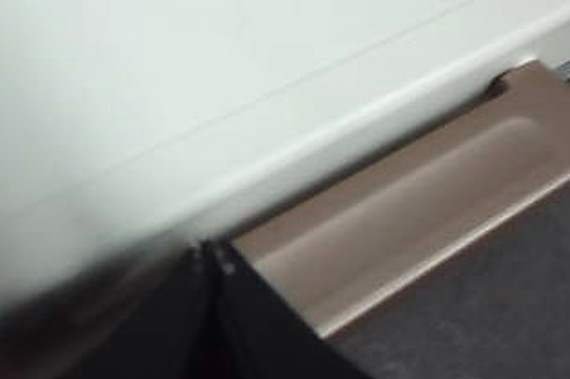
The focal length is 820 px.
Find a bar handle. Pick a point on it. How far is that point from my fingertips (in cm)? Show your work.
Where the fingertips would meet: at (218, 300), depth ≈ 12.3 cm
Bar handle: at (425, 198), depth ≈ 17.1 cm
Ahead = object depth - fingertip depth = 17.1 - 12.3 = 4.8 cm
Right of the fingertips ≈ 4.3 cm
Down from the fingertips ≈ -1.0 cm
Total distance = sqrt(ahead^2 + right^2 + down^2) = sqrt(4.8^2 + 4.3^2 + (-1.0)^2) = 6.5 cm
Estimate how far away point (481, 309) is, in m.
0.37
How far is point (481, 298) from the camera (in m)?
0.37
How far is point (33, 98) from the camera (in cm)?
15.9
